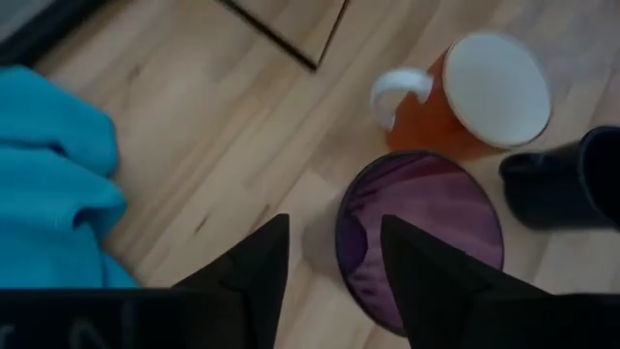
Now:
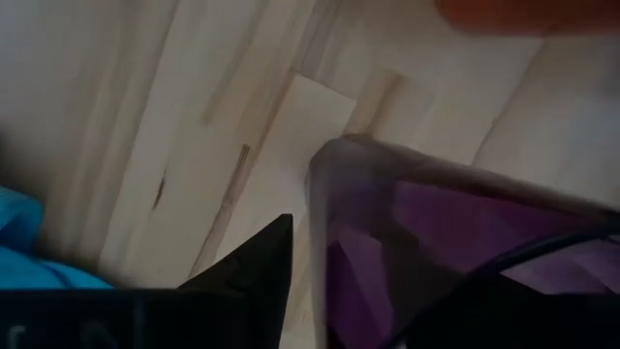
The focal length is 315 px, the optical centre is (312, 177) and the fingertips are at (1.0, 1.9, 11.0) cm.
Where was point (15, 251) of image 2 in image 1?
[95, 236]
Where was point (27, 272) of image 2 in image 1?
[84, 264]
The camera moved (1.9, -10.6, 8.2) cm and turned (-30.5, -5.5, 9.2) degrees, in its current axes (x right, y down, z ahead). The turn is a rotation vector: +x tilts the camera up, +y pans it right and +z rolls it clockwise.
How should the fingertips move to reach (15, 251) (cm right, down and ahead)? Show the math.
In image 1: (95, 236)
Lens distortion: small
Without the rotation = (95, 236) rotated by (30.5, 5.5, -9.2) degrees = (132, 97)
Disparity in y = 97 − 251 = -154 px
Pixels from centre = 97 − 177 = -80 px
Depth = (focal length × move down − pixels from centre × move ahead) / disparity = (315 × (-10.6) − (-80) × 8.2) / (-154) = (-3339 − (-656)) / (-154) = -2683 / (-154) = 17.4 cm
Right of the camera ≈ -16.7 cm
Down from the camera ≈ 4.2 cm
From the fingertips = (right, down, depth) − fingertips = (-16.7, 4.2, 17.4) − (1.0, 1.9, 11.0) = (-17.7, 2.3, 6.4) cm
Between the fingers? no
